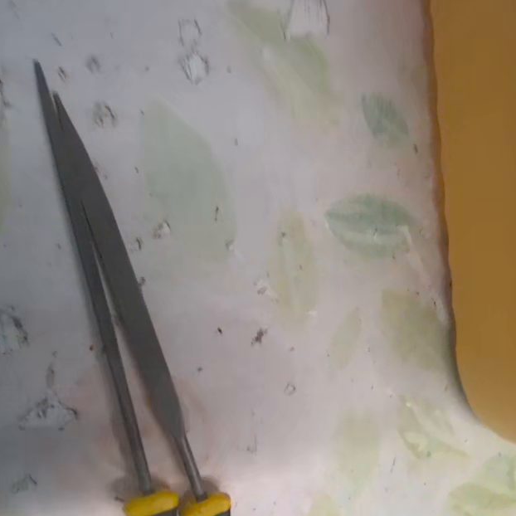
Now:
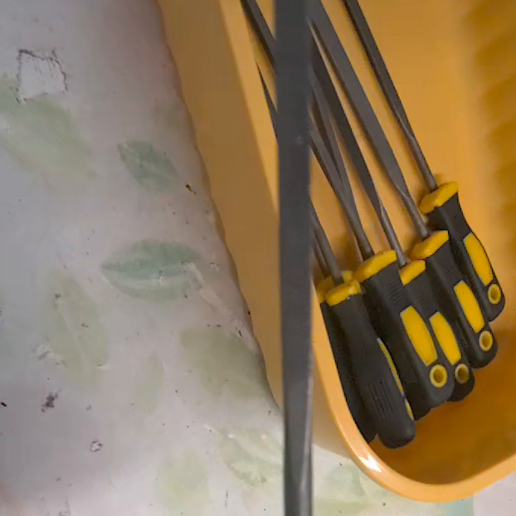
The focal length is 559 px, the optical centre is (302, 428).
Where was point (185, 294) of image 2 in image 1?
[393, 255]
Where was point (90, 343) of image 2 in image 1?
[303, 287]
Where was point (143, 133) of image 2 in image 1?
[386, 88]
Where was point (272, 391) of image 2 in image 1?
[456, 366]
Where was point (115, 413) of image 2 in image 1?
[312, 360]
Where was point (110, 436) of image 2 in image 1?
[304, 382]
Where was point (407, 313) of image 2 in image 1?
out of view
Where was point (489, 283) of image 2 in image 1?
out of view
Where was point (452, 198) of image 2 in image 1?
out of view
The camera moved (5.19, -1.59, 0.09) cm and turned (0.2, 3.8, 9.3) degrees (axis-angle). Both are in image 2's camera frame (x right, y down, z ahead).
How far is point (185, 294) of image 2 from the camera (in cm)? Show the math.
Match in image 1: (393, 255)
Lens distortion: small, but non-square pixels can throw off triangulation
Depth by eye ≈ 20.1 cm
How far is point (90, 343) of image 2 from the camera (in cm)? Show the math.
Match in image 1: (303, 287)
Lens distortion: small, but non-square pixels can throw off triangulation
Depth by eye ≈ 18.7 cm
